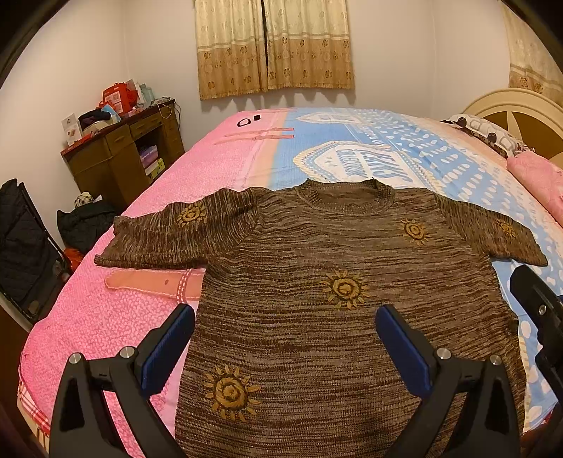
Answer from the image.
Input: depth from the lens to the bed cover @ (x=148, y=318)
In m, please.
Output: ~0.206 m.
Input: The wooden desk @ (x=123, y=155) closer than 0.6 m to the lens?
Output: No.
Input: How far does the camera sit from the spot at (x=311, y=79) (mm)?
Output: ~1701 mm.
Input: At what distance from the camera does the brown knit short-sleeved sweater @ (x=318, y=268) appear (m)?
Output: ~0.249 m.
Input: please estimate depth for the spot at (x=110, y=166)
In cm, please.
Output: ~112.6 cm.
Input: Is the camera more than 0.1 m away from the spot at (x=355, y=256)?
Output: Yes.
